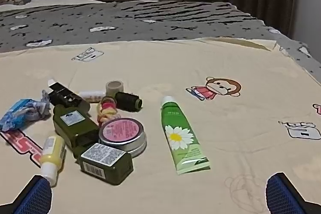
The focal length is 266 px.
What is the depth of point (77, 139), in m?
0.358
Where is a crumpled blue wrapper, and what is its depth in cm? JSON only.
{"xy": [22, 114], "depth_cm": 40.3}
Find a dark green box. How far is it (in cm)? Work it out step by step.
Pixel: (106, 159)
Opposite edges: (82, 153), (130, 173)
Size in pixels = sqrt((130 - 82)**2 + (173 - 153)**2) = 52 px
Physical size ~ 6.6 cm
Distance = focal length * physical size / size in pixels = 266 * 6.6 / 52 = 33.8 cm
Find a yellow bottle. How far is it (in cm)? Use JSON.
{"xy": [52, 155], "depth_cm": 32.5}
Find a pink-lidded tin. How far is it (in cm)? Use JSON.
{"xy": [123, 136], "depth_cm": 36.0}
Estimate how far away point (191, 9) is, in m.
1.232
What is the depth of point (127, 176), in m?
0.326
